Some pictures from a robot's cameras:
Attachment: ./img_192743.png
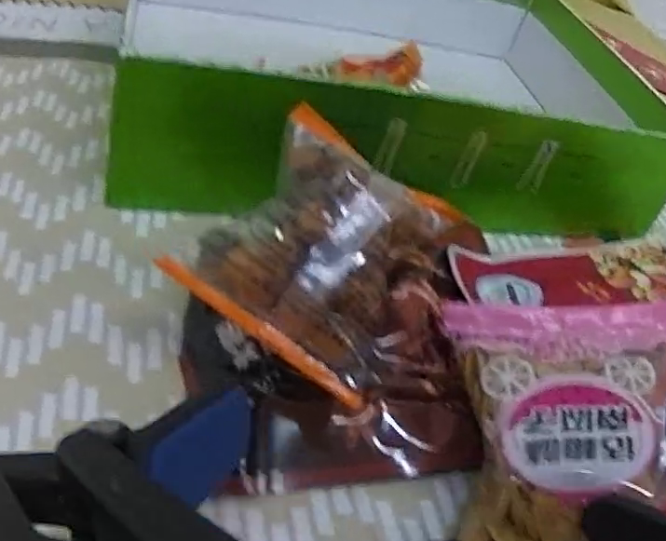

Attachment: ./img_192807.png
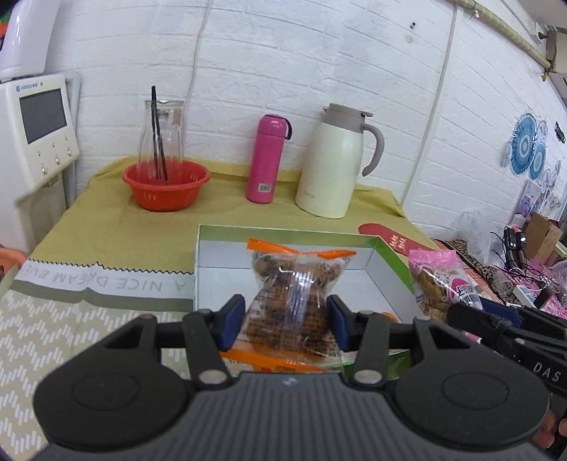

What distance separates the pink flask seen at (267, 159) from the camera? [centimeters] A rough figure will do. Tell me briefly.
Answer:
Roughly 56cm.
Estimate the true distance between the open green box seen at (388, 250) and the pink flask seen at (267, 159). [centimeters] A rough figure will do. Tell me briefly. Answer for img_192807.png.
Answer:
Estimated: 32cm.
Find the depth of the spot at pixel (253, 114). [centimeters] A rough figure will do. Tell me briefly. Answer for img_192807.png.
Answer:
Estimated at 57cm.
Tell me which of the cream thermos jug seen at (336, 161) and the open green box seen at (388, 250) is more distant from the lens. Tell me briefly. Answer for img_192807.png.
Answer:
Farther: the cream thermos jug
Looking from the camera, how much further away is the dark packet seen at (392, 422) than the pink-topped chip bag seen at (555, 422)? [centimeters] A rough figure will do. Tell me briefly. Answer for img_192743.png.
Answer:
by 3cm
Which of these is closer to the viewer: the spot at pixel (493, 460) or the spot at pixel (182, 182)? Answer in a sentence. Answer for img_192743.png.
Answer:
That's the spot at pixel (493, 460).
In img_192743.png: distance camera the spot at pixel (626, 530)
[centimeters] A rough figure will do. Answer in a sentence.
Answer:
The camera is 16cm from the spot at pixel (626, 530).
